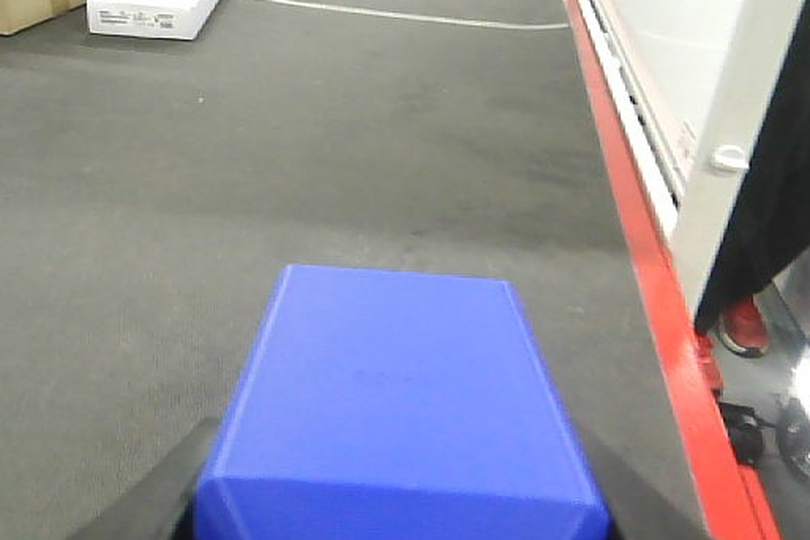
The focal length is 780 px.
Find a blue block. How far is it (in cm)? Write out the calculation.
Position in the image: (400, 502)
Opposite edges: (201, 476), (589, 476)
Span in pixels = 589 - 201 = 388 px
Real span ~ 4.5 cm
Depth = focal length * real span / span in pixels = 780 * 4.5 / 388 = 9.0 cm
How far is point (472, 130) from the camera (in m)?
0.878
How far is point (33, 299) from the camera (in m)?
0.541
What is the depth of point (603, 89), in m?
1.034
